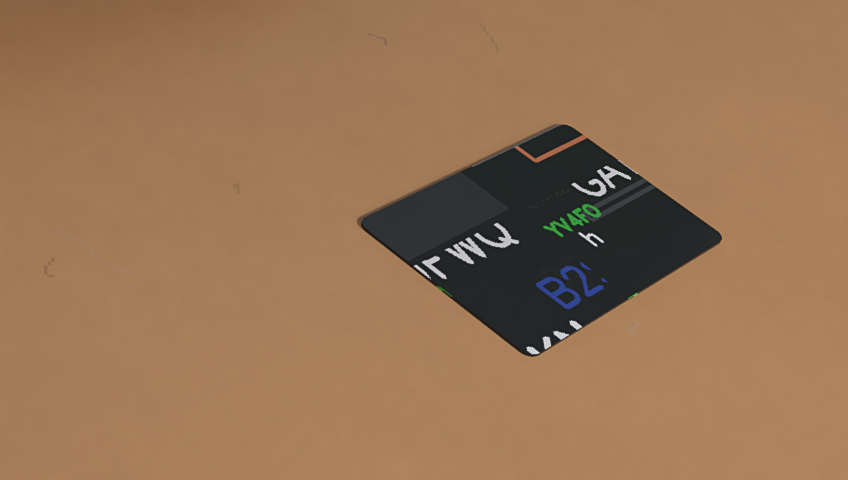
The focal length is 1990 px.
distance camera the card at pixel 542,237 48.1 centimeters
distance camera the spot at pixel 664,263 48.8 centimeters
Estimate the true distance between the card at pixel 542,237 and the spot at pixel 404,314. 5.3 centimeters
what depth is the spot at pixel 297,201 at 46.4 centimeters
Please report the distance between the lens and the spot at pixel 519,267. 46.8 centimeters
